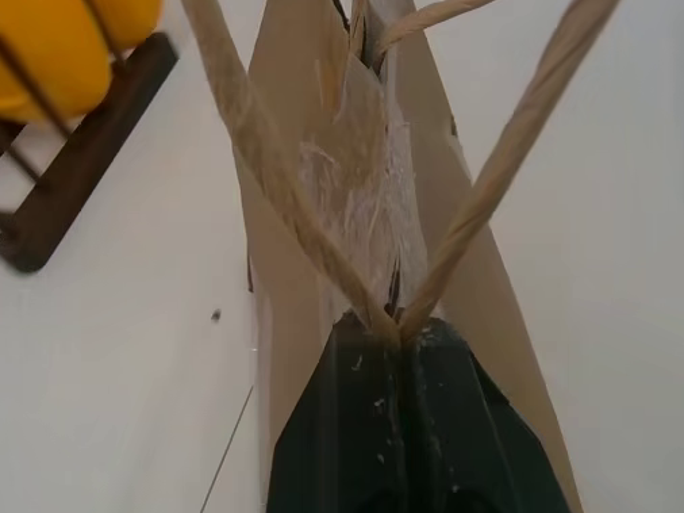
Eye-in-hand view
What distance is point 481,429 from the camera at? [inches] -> about 2.4 inches
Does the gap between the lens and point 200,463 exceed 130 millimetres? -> yes
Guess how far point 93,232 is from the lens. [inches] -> about 12.5 inches
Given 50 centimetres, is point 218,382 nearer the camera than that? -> yes
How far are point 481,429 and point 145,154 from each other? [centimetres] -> about 33.4 centimetres
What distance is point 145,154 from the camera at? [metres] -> about 0.350 metres
